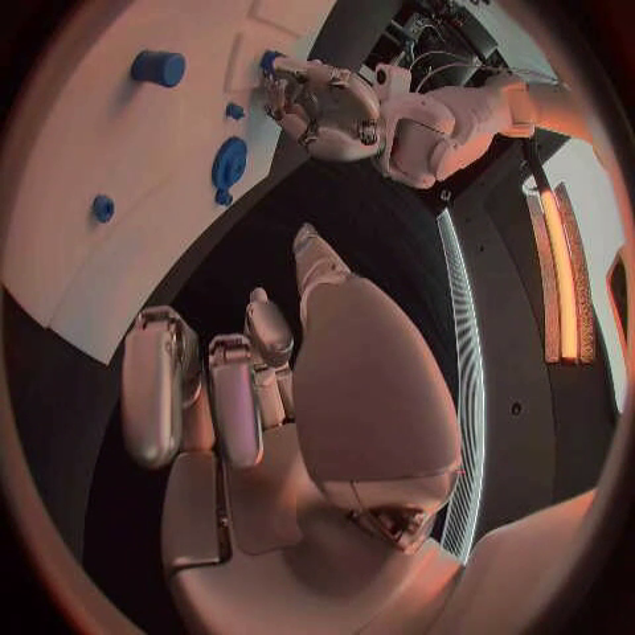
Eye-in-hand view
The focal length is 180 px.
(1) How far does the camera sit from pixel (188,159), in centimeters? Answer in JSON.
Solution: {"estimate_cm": 12.8}
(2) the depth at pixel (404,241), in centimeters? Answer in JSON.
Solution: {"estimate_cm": 124.3}
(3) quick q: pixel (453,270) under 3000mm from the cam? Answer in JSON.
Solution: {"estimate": true}
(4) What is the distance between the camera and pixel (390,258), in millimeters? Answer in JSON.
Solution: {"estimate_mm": 1093}
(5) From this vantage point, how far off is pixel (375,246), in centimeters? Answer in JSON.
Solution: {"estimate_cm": 105.6}
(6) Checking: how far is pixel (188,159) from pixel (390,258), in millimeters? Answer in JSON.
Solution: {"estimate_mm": 1174}
